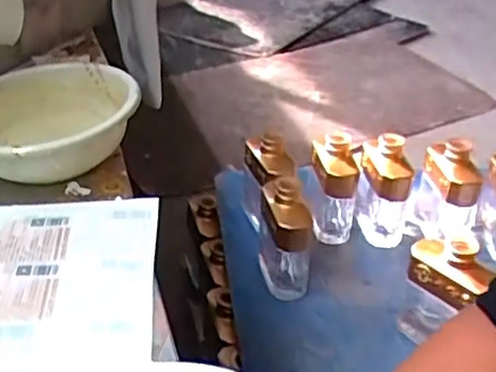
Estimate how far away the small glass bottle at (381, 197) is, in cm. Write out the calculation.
Edges: (390, 132), (380, 247)
Physical size ≈ 18.4 cm
Size in the image = √((390 − 380)² + (247 − 132)²) = 115 px
Focal length ≈ 660 px
Distance = focal length × physical size / size in the image = 660 × 18.4 / 115 = 105.6 cm
